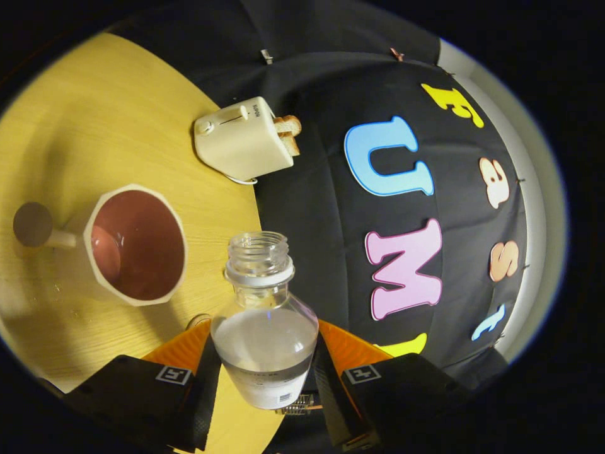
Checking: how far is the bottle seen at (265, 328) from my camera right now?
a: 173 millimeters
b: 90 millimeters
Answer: b
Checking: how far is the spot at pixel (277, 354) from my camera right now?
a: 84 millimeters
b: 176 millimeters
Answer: a
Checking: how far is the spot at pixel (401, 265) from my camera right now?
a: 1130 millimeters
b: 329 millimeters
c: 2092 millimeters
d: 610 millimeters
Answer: d
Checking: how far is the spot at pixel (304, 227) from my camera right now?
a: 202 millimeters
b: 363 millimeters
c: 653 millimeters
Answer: c
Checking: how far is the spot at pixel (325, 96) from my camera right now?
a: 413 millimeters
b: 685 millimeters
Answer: b
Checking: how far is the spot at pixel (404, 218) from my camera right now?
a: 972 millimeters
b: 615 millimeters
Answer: b
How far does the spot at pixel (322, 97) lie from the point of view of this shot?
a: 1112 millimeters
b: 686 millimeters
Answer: b
